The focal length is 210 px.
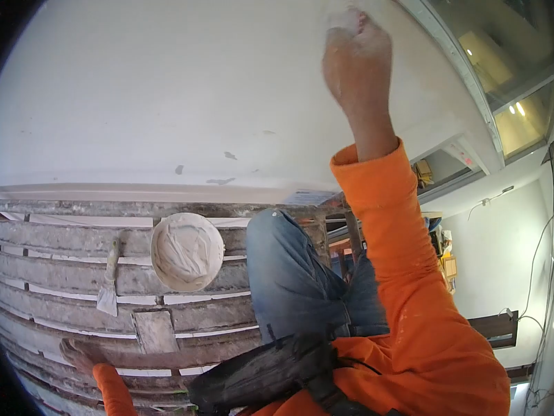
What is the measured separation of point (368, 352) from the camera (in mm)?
319

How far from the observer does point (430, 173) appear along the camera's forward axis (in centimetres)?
315.9

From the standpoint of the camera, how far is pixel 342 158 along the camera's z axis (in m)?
0.24

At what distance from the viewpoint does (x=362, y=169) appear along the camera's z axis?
0.19 meters

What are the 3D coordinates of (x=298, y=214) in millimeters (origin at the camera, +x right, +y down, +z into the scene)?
(68, 20, 680)

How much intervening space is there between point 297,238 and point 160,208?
1.153ft

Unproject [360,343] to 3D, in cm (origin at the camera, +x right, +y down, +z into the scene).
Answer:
(15.9, 27.3, 34.0)

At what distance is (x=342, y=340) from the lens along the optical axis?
0.35 m

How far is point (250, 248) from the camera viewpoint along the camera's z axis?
0.47 m

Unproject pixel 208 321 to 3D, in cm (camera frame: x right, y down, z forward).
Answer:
(-17.2, 27.1, 44.5)

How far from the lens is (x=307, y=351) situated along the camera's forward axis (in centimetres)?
32.9

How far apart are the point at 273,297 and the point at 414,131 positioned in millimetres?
631

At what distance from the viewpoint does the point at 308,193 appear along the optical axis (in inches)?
34.55

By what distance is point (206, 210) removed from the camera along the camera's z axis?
0.54m
